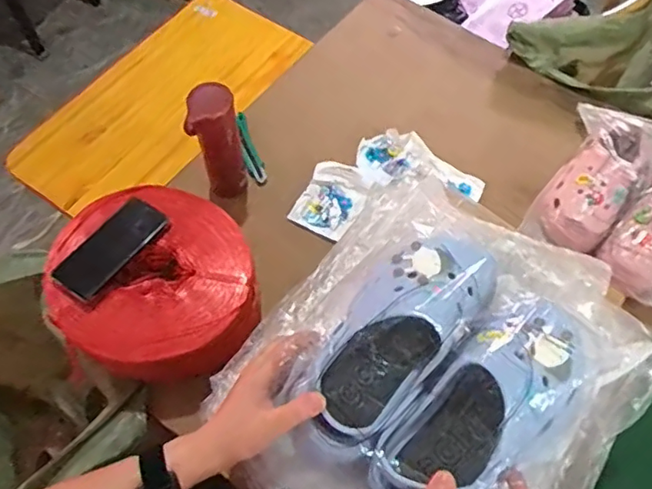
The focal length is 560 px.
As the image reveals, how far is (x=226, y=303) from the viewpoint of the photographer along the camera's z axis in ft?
2.47

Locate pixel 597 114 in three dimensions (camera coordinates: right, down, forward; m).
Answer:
(0.506, -0.242, 1.041)

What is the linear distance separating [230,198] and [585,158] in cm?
61.2

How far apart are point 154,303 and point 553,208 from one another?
2.143 ft

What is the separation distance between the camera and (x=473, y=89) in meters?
1.17

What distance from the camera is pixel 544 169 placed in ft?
3.52

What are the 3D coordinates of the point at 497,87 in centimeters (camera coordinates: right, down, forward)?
(35.7, -32.6, 115.8)

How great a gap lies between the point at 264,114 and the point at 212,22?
25.0 centimetres

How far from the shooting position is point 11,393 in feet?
3.64

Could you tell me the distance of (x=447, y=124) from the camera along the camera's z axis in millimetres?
1154

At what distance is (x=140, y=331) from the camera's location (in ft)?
2.42

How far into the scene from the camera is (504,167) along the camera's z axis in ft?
3.62

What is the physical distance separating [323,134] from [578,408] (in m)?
0.79

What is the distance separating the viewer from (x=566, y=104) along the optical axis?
1110 mm

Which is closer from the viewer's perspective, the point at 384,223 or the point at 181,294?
the point at 384,223

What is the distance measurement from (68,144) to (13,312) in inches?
12.97

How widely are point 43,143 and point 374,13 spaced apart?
0.72 metres

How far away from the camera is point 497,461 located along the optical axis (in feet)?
1.51

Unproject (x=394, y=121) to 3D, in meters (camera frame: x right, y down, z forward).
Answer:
(0.144, -0.257, 1.170)

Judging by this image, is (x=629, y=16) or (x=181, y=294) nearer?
(x=181, y=294)

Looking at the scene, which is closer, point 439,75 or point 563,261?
point 563,261

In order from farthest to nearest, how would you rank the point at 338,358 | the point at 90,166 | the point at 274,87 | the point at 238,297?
the point at 274,87, the point at 90,166, the point at 238,297, the point at 338,358

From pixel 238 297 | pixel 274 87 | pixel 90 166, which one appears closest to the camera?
pixel 238 297
